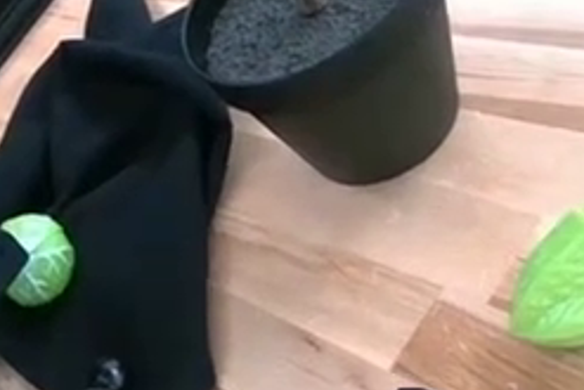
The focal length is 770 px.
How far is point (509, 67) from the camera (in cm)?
37.4
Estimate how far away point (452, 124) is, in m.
0.370
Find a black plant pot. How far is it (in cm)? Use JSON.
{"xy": [362, 107], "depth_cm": 32.5}
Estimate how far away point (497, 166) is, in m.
0.350
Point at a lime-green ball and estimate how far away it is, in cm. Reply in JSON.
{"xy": [39, 287], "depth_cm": 44.5}
